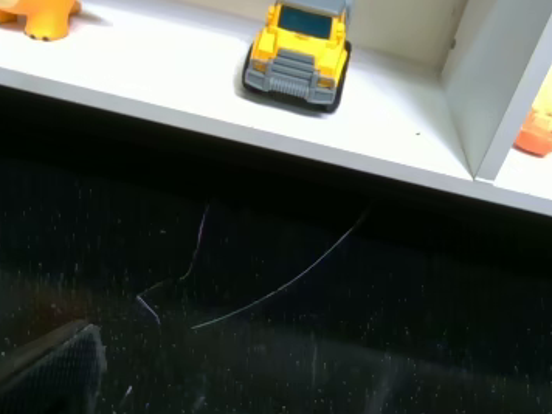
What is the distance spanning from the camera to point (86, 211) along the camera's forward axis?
1.155ft

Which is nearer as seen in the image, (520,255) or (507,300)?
(507,300)

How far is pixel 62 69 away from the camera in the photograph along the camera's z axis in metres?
0.306

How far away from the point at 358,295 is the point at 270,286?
5.9cm

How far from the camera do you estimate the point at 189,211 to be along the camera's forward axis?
0.372 meters

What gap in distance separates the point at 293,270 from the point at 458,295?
11.9 cm

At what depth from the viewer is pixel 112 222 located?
34.8 cm

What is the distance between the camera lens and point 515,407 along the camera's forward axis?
0.278 metres

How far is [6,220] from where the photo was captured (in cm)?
33.1

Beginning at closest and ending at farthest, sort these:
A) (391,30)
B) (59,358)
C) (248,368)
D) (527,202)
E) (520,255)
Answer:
(59,358), (248,368), (527,202), (520,255), (391,30)

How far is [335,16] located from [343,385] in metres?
0.209

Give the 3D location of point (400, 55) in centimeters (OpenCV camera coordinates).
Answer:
(11.7, -14.1, 45.9)

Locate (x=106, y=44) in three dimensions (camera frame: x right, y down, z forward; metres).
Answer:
(-0.114, -0.111, 0.350)

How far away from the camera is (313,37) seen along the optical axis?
298 millimetres

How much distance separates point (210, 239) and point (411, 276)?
0.146m

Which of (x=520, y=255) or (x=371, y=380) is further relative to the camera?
(x=520, y=255)

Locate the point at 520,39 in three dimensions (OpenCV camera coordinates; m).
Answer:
(0.139, -0.095, 0.275)

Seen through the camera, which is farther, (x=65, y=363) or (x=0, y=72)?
(x=0, y=72)

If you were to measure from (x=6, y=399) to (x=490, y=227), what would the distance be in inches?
16.46

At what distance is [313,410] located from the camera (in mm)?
258

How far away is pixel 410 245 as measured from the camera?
386mm

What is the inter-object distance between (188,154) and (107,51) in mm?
117

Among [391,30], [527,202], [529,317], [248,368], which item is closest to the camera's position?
[248,368]
